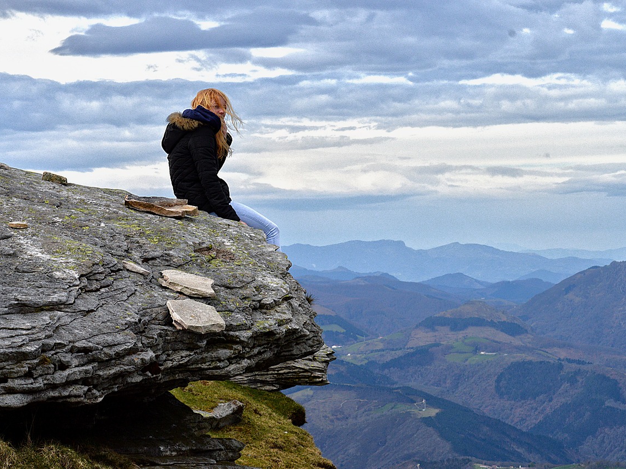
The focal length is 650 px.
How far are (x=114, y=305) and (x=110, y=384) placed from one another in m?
1.68

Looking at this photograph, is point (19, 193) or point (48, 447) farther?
point (19, 193)

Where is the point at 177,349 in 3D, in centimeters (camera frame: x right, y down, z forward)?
(-310, 263, 1480)

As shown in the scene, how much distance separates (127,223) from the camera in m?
17.9

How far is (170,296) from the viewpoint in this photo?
1516 cm

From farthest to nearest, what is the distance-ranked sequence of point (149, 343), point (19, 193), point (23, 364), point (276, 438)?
point (276, 438) > point (19, 193) > point (149, 343) > point (23, 364)

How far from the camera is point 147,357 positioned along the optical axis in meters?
13.7

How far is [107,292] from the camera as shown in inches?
561

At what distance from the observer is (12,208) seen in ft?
53.7

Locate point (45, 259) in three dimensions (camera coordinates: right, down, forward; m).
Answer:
(-5.84, 0.54, 14.08)

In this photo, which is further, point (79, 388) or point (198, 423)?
point (198, 423)

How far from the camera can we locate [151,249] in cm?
1687

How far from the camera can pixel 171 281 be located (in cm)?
1549

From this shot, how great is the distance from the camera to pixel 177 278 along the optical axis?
51.3 feet

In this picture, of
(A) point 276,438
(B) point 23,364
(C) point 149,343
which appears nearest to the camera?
(B) point 23,364

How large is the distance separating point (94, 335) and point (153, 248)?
4.27m

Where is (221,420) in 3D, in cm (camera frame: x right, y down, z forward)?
(-330, 668, 2318)

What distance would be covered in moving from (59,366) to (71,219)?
5.68m

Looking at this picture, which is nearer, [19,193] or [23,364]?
[23,364]

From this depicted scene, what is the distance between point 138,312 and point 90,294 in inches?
43.3

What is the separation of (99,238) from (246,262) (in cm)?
392

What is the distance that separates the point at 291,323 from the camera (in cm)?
1678

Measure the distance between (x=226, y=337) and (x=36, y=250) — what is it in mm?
4738
